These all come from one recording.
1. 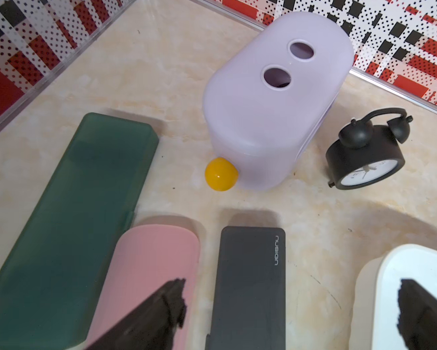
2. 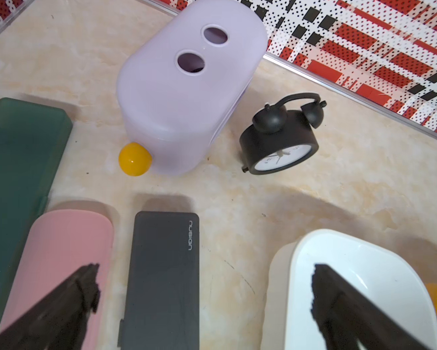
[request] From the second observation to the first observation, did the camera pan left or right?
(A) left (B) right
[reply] A
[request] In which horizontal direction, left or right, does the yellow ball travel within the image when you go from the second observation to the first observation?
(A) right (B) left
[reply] A
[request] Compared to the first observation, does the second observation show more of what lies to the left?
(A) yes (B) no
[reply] B
